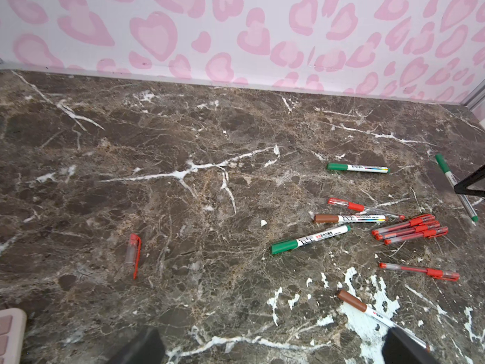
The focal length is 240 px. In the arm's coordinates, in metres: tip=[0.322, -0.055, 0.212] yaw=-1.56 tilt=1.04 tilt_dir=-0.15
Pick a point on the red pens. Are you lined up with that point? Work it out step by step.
Red pens: at (411, 229)
Going straight down, the gripper lands at: (219, 354)
Error right in the image ≈ 0.316 m
Error up in the image ≈ 0.177 m
Image right, in the arm's axes = (cos(yaw), sin(yaw)) = (cos(-1.56), sin(-1.56)) = (0.011, -1.000)
Image up, in the arm's axes = (-sin(yaw), cos(yaw)) = (1.000, 0.011)
Move = error right × image right + error up × image up = 0.316 × (0.011, -1.000) + 0.177 × (1.000, 0.011) = (0.180, -0.314) m
Goal = tip + move = (0.322, -0.055) + (0.180, -0.314) = (0.502, -0.369) m
Length of the move = √(0.180² + (-0.314)²) = 0.362 m
Lined up (within 0.02 m)? 0.362 ≥ 0.02, so no
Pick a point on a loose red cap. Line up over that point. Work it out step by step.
Loose red cap: at (132, 250)
Going straight down, the gripper lands at: (219, 354)
Error right in the image ≈ -0.114 m
Error up in the image ≈ 0.100 m
Image right, in the arm's axes = (cos(yaw), sin(yaw)) = (cos(-1.56), sin(-1.56)) = (0.011, -1.000)
Image up, in the arm's axes = (-sin(yaw), cos(yaw)) = (1.000, 0.011)
Move = error right × image right + error up × image up = -0.114 × (0.011, -1.000) + 0.100 × (1.000, 0.011) = (0.099, 0.115) m
Goal = tip + move = (0.322, -0.055) + (0.099, 0.115) = (0.421, 0.060) m
Length of the move = √(0.099² + 0.115²) = 0.152 m
Lined up to begin with (within 0.02 m)? 0.152 ≥ 0.02, so no
